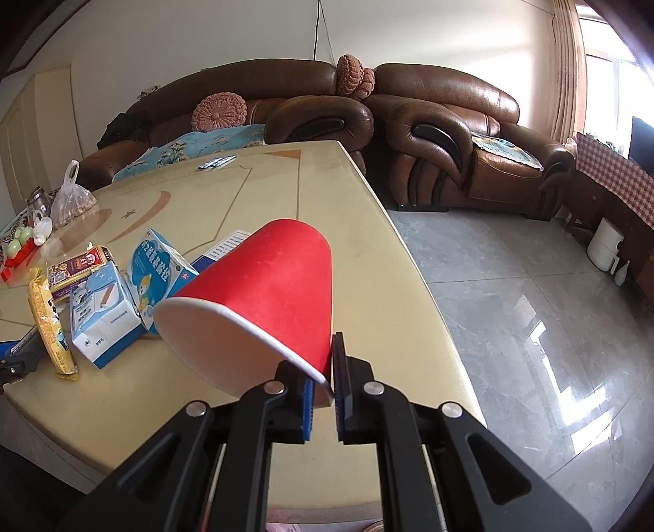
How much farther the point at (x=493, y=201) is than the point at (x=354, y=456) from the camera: 107.7 centimetres.
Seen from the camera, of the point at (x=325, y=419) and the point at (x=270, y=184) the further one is the point at (x=270, y=184).
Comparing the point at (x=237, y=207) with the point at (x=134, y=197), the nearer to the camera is the point at (x=237, y=207).
